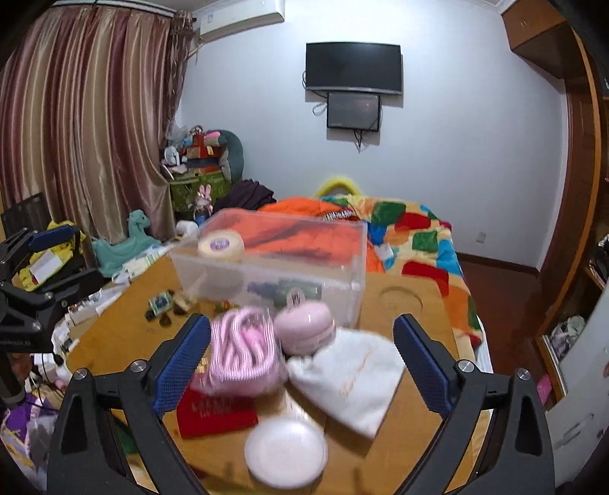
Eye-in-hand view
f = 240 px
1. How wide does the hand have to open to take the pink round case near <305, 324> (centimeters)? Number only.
5.5
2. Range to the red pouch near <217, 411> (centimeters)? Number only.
16.9
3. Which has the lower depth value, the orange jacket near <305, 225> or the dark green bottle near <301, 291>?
dark green bottle
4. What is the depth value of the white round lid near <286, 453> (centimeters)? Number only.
12.6
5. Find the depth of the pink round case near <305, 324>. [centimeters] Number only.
21.0
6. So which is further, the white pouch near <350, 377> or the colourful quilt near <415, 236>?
colourful quilt
